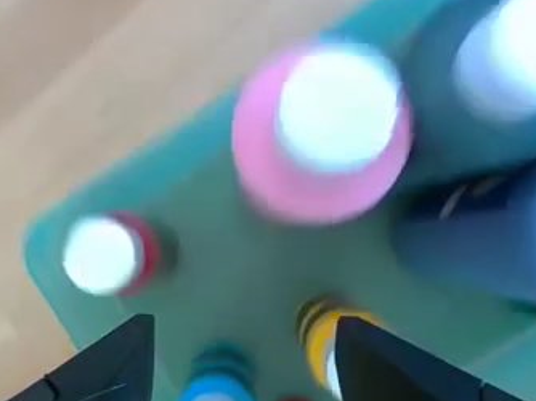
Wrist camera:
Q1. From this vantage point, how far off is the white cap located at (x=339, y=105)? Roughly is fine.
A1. 5 in.

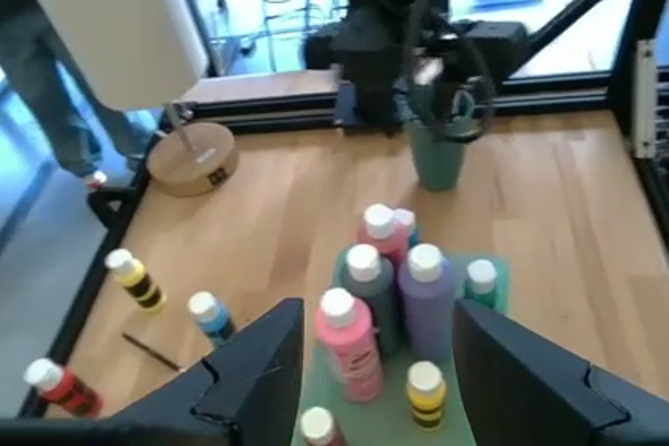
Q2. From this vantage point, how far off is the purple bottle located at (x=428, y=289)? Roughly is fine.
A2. 17 in.

